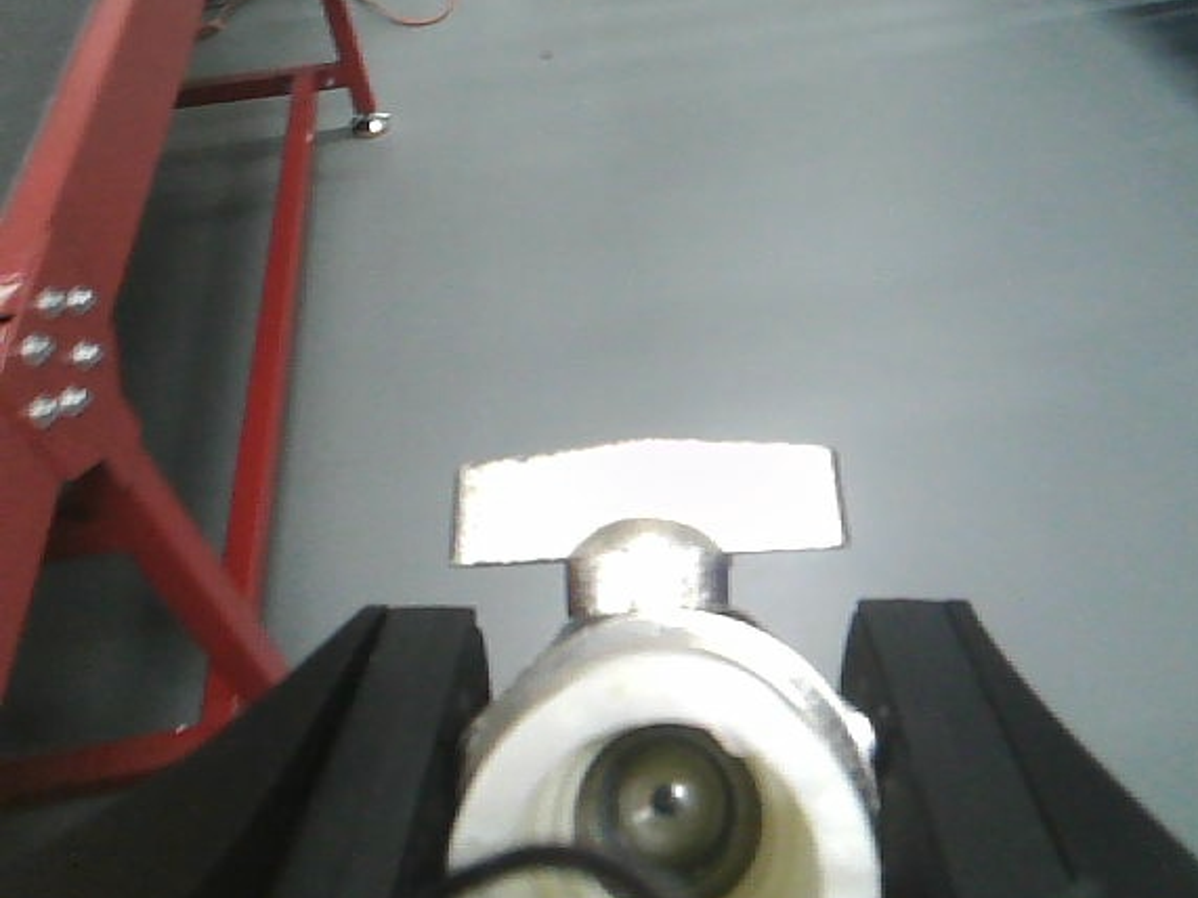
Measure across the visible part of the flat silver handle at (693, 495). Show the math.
Real span ≈ 9.2 cm
Edge pixels: (455, 507), (839, 489)
Apparent span = sqrt((839 - 455)^2 + (507 - 489)^2) = 384 px
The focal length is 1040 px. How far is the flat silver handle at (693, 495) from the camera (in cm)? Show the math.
Depth = focal length * real span / apparent span = 1040 * 9.2 / 384 = 24.9 cm
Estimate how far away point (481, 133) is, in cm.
203.1
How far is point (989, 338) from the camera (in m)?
1.595
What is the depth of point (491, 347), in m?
1.644
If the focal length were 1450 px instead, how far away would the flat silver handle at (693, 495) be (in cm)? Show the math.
Depth = focal length * real span / apparent span = 1450 * 9.2 / 384 = 34.7 cm
